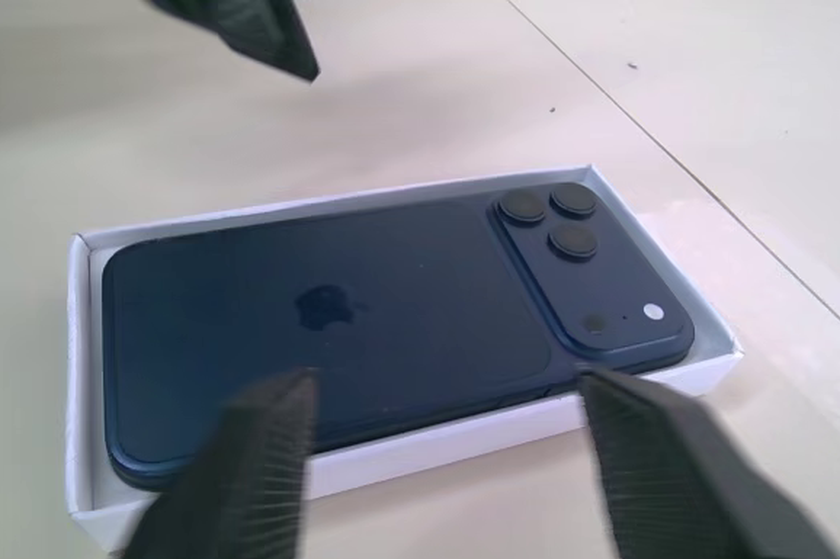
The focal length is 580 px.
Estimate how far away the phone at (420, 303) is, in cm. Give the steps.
Actual size: about 16.0 cm
Endpoints: (104, 377), (640, 252)
Size in pixels = sqrt((640 - 104)^2 + (377 - 252)^2) = 550 px
Depth = focal length * actual size / size in pixels = 580 * 16.0 / 550 = 16.9 cm
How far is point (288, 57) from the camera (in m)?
0.196
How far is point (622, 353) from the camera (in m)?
0.159
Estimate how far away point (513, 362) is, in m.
0.155
